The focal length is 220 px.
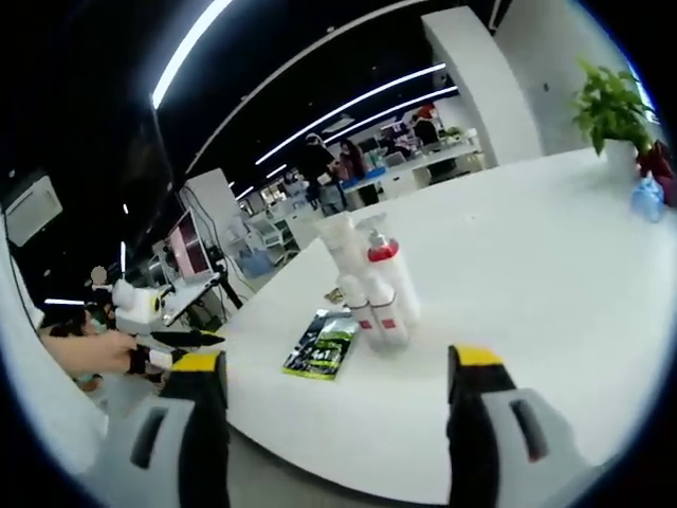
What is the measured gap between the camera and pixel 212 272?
648 millimetres

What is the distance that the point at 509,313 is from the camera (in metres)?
0.217

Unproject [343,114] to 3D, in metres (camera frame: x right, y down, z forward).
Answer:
(0.161, -3.355, 4.661)

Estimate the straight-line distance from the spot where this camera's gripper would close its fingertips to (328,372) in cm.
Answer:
19.7

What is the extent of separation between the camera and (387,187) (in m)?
2.336

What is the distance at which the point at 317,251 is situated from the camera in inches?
34.02

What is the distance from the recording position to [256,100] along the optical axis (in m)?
2.686

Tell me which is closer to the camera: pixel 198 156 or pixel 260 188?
pixel 198 156

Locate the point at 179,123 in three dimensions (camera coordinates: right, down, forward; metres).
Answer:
(-2.240, -1.844, 2.158)

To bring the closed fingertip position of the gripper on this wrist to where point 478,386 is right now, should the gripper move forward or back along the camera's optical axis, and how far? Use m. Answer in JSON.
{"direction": "back", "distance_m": 0.069}

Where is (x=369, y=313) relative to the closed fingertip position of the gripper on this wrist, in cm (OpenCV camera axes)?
(2.9, 1.9, 13.4)

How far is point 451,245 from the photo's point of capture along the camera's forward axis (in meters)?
0.445

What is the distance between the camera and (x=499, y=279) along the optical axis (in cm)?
27.7

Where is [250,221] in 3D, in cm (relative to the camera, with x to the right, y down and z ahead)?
(-149.8, -53.7, 362.3)

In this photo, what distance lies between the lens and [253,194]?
4929 millimetres

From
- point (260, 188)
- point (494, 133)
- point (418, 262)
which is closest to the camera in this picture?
point (418, 262)

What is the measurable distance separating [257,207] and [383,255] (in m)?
5.192

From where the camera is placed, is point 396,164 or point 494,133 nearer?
point 494,133

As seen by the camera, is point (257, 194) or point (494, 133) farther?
point (257, 194)

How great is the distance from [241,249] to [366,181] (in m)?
2.773

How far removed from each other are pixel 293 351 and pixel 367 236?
9.50 inches

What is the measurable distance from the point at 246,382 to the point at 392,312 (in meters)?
0.290

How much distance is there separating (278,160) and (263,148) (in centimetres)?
45.9

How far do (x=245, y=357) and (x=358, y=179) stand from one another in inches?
116.26

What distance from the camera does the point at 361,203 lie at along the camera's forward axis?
3.321m

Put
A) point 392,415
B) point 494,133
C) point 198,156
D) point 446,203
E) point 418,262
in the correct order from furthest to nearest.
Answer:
point 198,156 → point 494,133 → point 446,203 → point 418,262 → point 392,415

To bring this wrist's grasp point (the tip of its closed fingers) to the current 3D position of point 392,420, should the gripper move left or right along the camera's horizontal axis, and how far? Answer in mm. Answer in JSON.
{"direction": "right", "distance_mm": 48}
